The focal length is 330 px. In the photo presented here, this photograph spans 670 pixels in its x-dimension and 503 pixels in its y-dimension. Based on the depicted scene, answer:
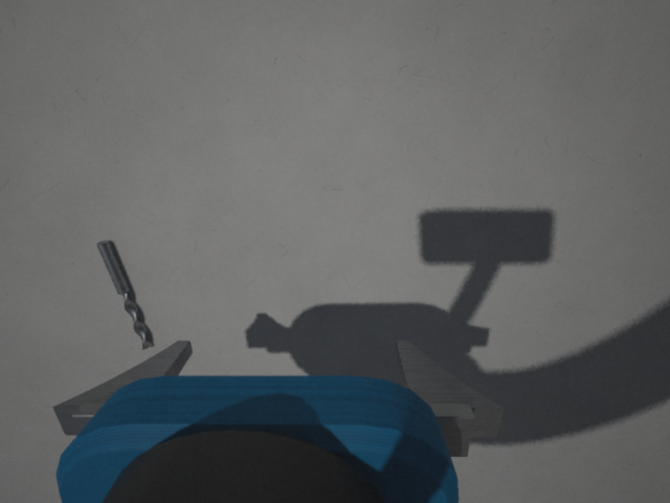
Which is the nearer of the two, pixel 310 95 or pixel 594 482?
pixel 310 95

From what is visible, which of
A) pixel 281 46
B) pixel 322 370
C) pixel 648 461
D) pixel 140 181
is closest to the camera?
pixel 281 46

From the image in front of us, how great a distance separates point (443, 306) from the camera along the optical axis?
21.3cm

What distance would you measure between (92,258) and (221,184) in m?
0.098

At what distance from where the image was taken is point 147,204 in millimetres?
190

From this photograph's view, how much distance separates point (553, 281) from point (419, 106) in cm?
13.8

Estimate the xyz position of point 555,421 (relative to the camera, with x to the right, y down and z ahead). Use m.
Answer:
(0.169, 0.130, 0.249)

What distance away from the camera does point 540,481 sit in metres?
0.274

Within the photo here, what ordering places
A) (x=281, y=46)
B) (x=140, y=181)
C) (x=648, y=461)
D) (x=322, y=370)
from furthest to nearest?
(x=648, y=461) > (x=322, y=370) > (x=140, y=181) > (x=281, y=46)

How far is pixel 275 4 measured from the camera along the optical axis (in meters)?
0.154

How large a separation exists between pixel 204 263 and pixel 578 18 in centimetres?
23.5

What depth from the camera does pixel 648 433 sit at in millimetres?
252

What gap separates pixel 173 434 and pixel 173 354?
0.238ft

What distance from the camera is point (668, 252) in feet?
0.648

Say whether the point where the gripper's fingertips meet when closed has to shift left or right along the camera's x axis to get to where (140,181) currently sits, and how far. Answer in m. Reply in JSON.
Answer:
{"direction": "left", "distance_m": 0.091}

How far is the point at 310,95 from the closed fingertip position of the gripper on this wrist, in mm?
126

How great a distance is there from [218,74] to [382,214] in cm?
11.3

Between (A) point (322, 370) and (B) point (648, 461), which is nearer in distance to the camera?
(A) point (322, 370)

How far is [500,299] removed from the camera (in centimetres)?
21.1

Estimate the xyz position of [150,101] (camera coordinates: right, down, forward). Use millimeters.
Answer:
(-96, -78, 170)

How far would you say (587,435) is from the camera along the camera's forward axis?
254mm

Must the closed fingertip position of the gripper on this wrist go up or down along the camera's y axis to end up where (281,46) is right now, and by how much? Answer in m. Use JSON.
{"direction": "up", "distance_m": 0.146}

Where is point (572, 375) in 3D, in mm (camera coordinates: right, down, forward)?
(169, 89, 233)

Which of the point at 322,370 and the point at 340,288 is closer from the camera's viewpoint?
the point at 340,288

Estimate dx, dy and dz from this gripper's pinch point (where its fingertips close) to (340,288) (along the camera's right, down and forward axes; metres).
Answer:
(0.024, -0.021, 0.054)

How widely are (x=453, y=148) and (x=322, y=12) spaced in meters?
0.094

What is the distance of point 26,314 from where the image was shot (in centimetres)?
21.9
